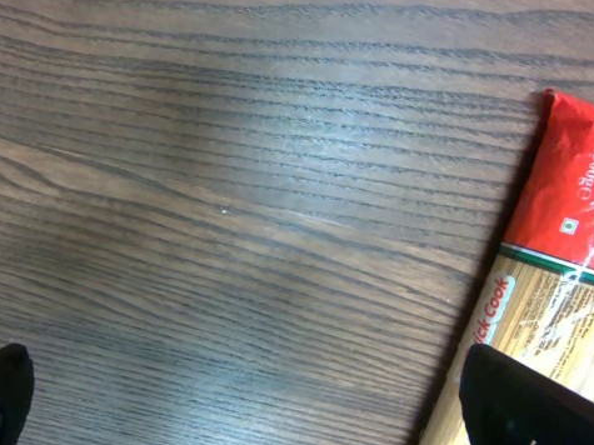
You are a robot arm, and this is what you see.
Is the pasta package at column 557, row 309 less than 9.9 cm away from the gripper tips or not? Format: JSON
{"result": false}
